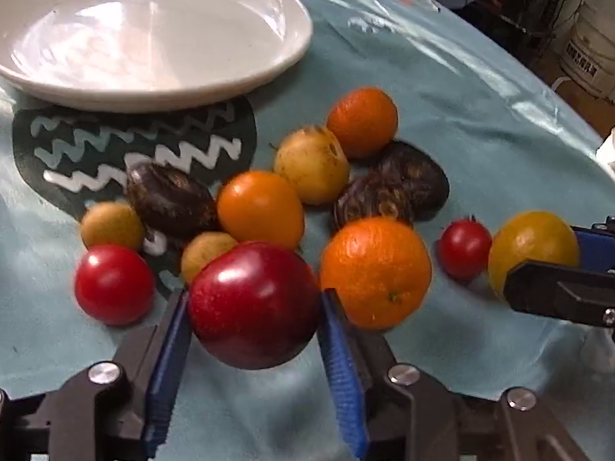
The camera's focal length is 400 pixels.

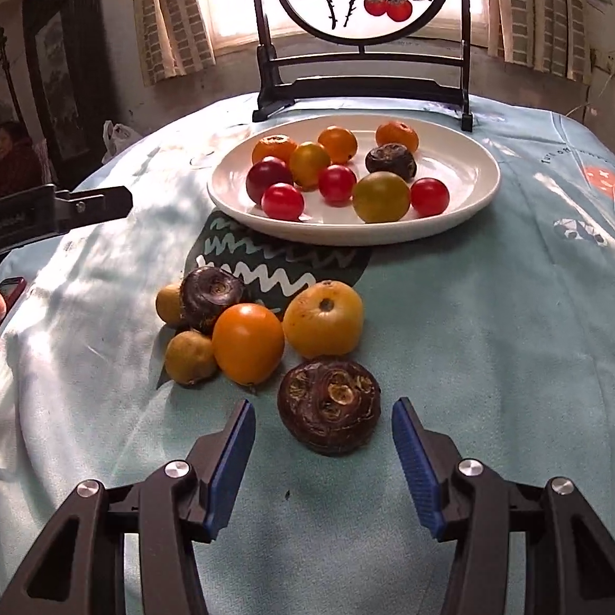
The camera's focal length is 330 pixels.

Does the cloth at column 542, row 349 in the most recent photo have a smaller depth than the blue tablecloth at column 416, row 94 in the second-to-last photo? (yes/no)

yes

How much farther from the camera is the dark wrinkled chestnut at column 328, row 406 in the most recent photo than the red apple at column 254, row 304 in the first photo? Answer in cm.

2.1 centimetres

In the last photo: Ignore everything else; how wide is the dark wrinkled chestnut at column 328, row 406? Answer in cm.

4.1 centimetres

